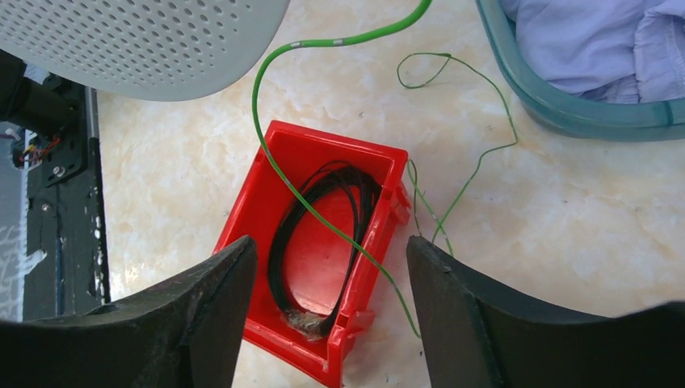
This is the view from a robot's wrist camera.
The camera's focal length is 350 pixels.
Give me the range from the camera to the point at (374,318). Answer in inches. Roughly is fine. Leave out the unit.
11
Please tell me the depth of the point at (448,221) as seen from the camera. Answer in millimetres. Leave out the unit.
299
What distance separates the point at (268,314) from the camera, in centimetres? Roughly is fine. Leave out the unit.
30
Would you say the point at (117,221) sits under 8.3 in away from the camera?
No
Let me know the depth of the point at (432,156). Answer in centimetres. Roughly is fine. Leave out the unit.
32
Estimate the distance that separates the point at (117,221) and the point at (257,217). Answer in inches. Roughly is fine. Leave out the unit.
9
